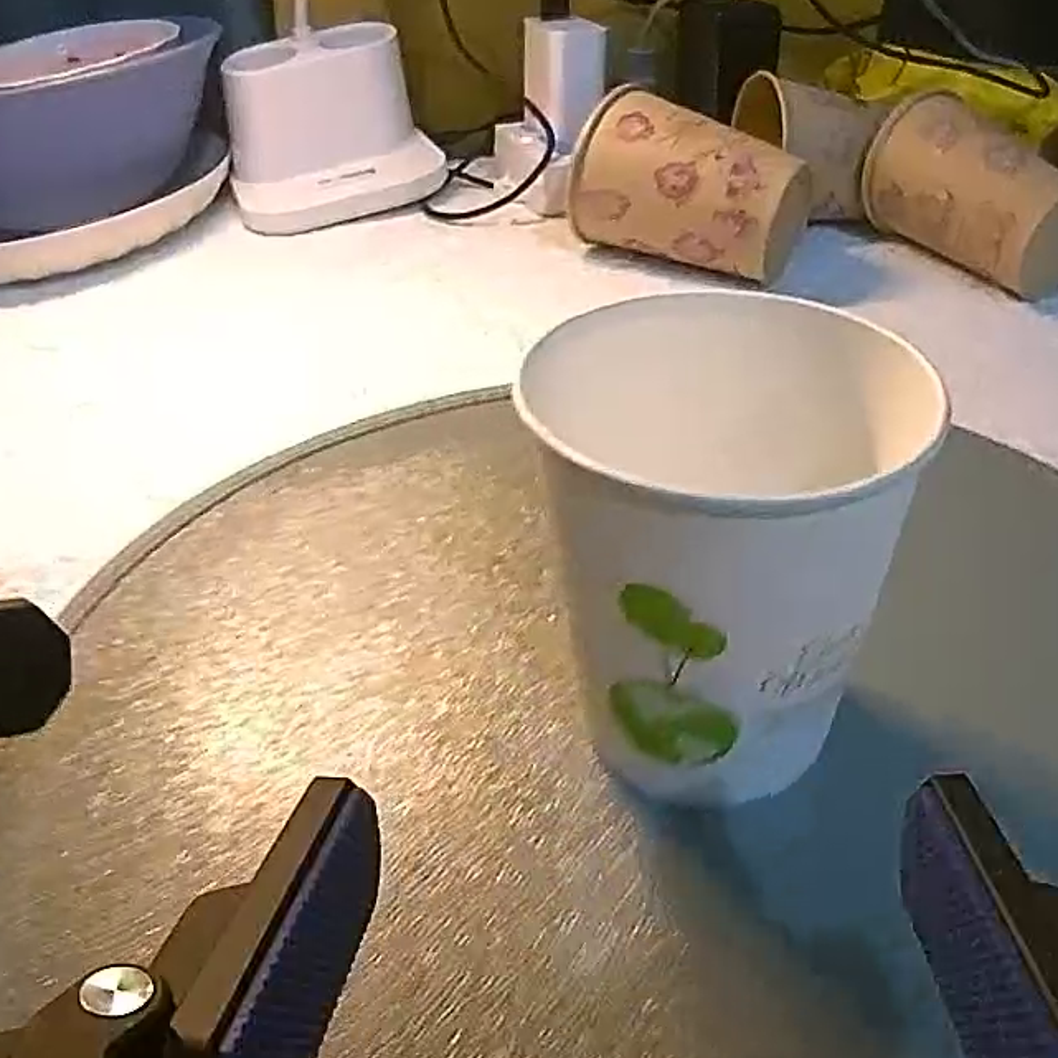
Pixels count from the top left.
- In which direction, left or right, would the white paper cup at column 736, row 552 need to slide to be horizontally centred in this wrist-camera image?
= left
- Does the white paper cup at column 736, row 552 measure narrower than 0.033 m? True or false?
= false
